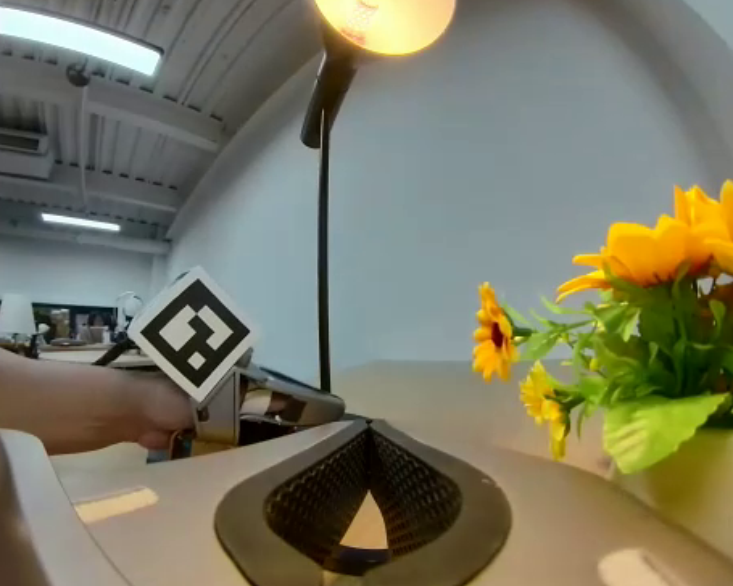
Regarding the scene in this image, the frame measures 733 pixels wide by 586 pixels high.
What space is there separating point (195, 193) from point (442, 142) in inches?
123.35

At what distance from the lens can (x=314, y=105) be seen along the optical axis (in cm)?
29.0

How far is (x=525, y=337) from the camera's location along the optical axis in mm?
79

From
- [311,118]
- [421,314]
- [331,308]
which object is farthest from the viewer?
[331,308]

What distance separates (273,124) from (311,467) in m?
2.141

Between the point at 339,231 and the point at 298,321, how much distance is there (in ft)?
1.695

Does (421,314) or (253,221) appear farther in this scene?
(253,221)

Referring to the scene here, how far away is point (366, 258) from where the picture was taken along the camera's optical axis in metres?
0.972

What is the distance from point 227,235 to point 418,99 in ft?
5.713

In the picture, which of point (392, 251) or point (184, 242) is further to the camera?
point (184, 242)

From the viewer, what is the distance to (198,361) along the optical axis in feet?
0.425

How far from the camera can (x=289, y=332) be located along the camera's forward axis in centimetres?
129.7

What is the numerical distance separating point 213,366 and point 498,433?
272 mm

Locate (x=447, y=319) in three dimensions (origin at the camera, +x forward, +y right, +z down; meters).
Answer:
(0.753, 0.258, 0.084)

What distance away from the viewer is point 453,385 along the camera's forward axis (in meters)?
0.433

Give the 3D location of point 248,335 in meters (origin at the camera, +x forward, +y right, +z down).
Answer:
(0.153, -0.079, 0.028)

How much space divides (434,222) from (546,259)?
0.378m

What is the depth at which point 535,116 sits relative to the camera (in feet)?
1.992

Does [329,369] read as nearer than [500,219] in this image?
Yes

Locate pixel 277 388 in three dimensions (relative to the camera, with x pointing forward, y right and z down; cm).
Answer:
(17.1, -6.8, 7.3)

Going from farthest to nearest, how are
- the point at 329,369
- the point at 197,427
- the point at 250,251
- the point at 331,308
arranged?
the point at 250,251 > the point at 331,308 > the point at 329,369 > the point at 197,427

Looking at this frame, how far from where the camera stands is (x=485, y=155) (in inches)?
27.89

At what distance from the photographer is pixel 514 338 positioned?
7.7 centimetres
